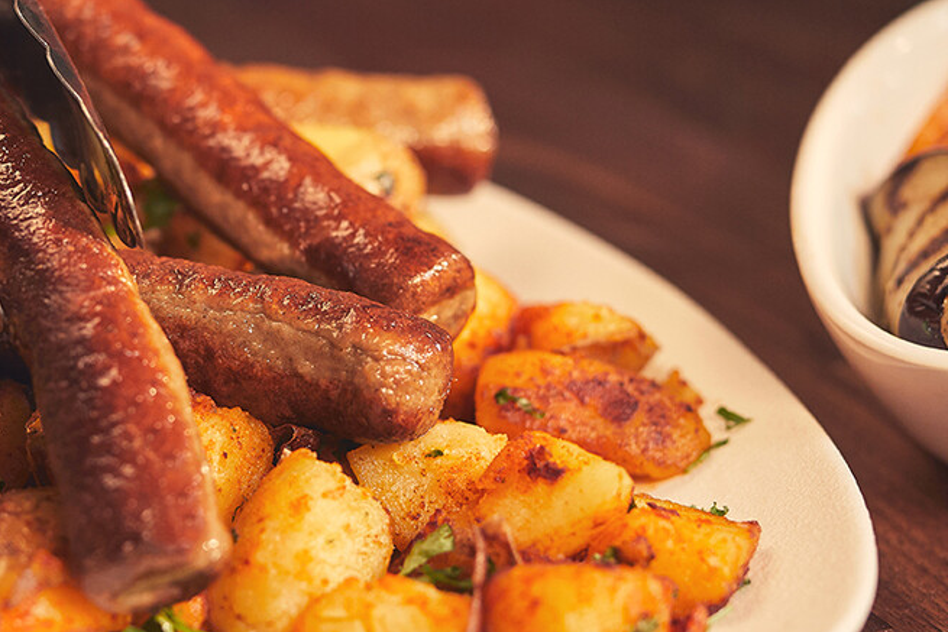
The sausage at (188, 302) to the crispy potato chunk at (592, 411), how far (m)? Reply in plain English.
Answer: About 0.084m, straight-line.
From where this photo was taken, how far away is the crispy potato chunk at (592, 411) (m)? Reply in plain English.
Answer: The depth is 0.463m.
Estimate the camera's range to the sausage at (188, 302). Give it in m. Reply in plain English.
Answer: It's roughly 0.446m from the lens.
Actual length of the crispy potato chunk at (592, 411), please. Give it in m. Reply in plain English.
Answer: Looks like 0.047m.
